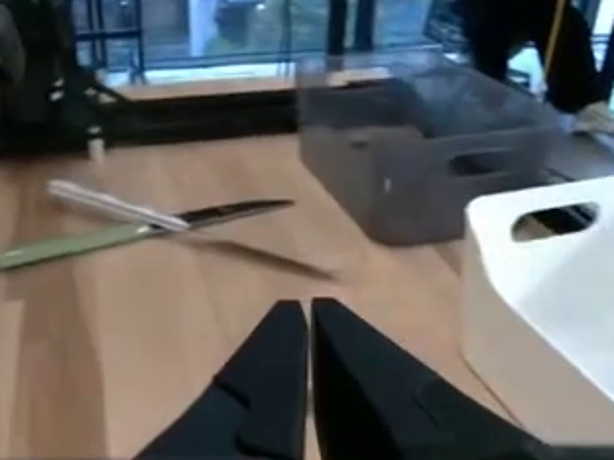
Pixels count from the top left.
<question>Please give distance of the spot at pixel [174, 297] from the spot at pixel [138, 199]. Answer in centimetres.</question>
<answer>13.3 centimetres.</answer>
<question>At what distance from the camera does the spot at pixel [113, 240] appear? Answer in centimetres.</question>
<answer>42.5 centimetres.</answer>
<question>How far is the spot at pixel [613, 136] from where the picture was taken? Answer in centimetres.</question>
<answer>296.1 centimetres.</answer>
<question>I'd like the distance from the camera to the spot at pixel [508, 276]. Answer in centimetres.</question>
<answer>35.2 centimetres.</answer>
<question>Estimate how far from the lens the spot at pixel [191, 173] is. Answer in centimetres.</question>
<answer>52.7 centimetres.</answer>
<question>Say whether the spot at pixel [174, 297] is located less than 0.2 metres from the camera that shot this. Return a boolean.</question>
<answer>False</answer>
